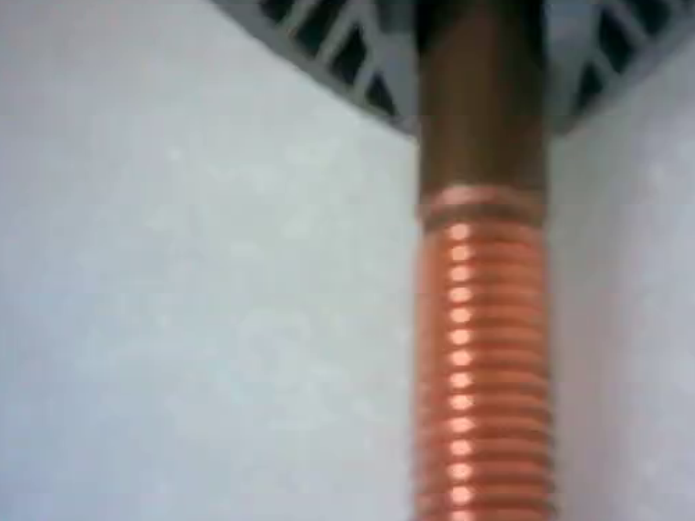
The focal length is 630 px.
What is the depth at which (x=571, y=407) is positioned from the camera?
17.4 cm

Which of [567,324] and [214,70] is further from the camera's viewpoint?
[567,324]

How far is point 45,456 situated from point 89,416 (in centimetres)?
1.5

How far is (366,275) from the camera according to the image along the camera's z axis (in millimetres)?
155

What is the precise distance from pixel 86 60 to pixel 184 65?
18mm

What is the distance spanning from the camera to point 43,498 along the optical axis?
15.6cm

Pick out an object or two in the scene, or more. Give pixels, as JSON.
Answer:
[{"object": "copper bolt", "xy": [483, 388]}]

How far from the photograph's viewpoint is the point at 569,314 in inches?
6.88

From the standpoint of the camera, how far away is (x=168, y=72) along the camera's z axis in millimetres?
120

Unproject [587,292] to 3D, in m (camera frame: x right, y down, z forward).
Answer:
(0.065, 0.009, 0.176)

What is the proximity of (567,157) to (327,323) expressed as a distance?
7.1 cm

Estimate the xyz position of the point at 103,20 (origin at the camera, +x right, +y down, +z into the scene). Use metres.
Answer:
(-0.045, -0.044, 0.112)

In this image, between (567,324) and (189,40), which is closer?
(189,40)

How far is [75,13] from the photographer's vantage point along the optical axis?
0.363 ft

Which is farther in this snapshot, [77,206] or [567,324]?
[567,324]

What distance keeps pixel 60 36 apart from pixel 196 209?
0.042 m

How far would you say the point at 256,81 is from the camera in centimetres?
12.5

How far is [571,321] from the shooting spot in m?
0.175
